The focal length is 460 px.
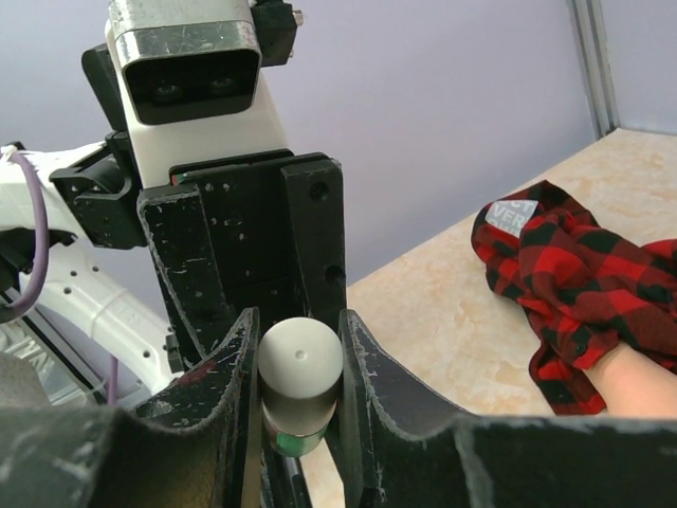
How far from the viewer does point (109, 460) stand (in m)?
0.035

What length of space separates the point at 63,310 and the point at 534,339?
50.1 cm

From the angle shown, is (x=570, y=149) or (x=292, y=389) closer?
(x=292, y=389)

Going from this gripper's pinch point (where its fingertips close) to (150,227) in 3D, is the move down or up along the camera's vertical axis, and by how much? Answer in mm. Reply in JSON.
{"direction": "up", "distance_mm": 31}

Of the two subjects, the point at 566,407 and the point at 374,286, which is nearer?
the point at 566,407

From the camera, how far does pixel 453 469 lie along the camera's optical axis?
4.2cm

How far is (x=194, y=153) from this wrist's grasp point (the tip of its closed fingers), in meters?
0.077

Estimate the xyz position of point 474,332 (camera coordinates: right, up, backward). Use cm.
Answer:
(16.3, -9.5, -55.7)

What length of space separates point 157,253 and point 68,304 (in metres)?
0.361

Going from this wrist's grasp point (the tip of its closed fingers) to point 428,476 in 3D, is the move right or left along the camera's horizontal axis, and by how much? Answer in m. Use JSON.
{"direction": "right", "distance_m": 0.020}

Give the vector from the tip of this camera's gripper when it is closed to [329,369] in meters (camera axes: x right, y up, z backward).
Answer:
(0.008, -0.008, 0.032)

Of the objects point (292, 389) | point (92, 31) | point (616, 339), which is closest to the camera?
point (292, 389)

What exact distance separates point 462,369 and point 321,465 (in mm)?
188

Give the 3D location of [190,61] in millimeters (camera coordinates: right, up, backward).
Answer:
(-44, 57, -133)

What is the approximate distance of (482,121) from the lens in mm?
802

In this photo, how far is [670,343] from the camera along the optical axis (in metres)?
0.342

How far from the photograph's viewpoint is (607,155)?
2.474ft

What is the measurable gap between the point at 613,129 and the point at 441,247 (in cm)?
40.8

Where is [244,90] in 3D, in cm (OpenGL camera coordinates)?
(-3.2, 5.6, -15.7)

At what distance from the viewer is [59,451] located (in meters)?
0.031

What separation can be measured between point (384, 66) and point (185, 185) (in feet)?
2.088

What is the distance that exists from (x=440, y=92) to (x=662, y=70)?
0.331m

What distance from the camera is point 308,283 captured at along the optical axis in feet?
0.564

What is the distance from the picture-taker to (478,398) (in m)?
0.478

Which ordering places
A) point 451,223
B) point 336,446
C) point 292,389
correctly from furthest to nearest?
point 451,223
point 336,446
point 292,389

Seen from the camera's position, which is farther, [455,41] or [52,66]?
[455,41]

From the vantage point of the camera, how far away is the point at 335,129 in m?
0.736
